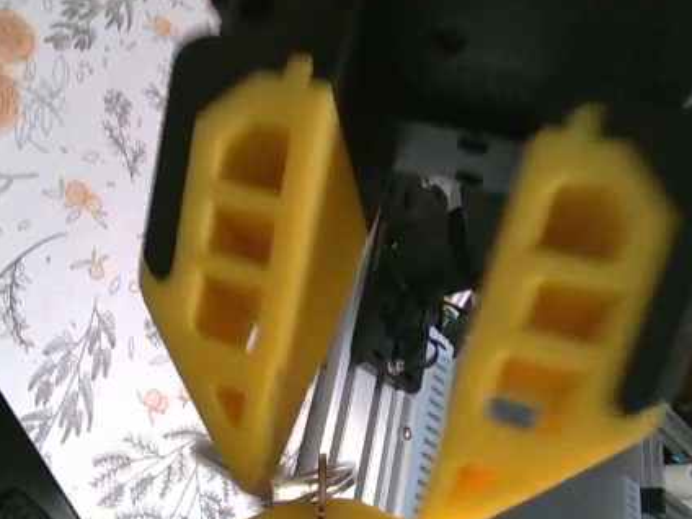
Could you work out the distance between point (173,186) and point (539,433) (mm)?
65 mm
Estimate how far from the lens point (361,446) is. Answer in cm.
43.7 cm
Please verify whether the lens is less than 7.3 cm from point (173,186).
no
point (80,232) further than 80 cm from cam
no
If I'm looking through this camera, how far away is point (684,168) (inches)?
3.2 in
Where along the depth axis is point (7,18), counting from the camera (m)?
0.327 m
